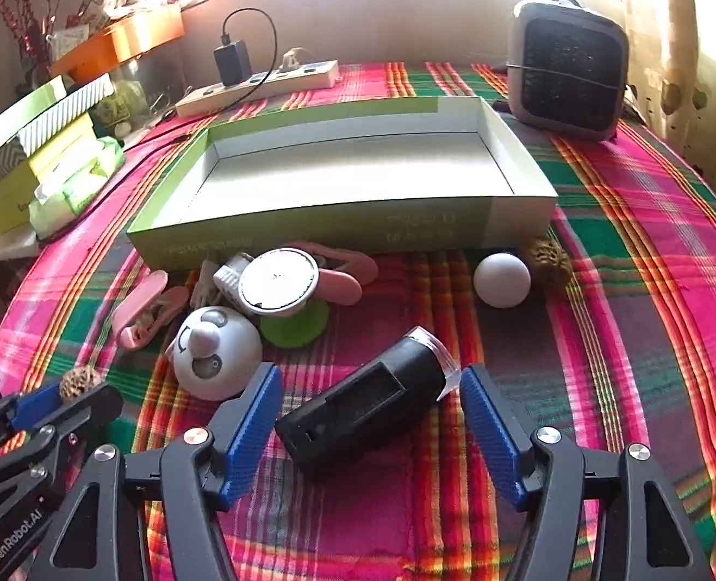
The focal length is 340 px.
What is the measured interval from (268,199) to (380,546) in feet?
0.700

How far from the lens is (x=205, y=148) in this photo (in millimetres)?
252

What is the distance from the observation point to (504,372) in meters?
0.128

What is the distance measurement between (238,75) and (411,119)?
319mm

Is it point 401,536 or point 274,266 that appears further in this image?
point 274,266

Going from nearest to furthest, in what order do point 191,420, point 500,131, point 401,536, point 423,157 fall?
1. point 401,536
2. point 191,420
3. point 500,131
4. point 423,157

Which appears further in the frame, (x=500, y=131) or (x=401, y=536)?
(x=500, y=131)

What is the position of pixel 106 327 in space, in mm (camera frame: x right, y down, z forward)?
(-161, 24, 169)

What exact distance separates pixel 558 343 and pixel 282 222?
143mm

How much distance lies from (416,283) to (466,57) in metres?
0.556

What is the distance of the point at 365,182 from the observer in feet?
0.723

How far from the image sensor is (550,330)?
0.445 feet

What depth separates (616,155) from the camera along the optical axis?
232 millimetres

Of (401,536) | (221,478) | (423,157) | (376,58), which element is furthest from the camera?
(376,58)

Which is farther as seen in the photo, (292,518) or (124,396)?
(124,396)

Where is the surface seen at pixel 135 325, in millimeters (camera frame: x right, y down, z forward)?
(-129, 21, 162)

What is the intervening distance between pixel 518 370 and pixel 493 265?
4.6 centimetres

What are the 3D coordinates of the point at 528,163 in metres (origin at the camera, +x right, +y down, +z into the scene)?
(0.099, -0.074, 0.167)

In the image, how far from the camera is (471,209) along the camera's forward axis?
0.149 m

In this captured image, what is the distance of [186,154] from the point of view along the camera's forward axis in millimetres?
223

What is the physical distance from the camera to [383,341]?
14.4cm

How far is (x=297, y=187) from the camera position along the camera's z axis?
0.227 meters

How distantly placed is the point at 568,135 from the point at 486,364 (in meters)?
0.262
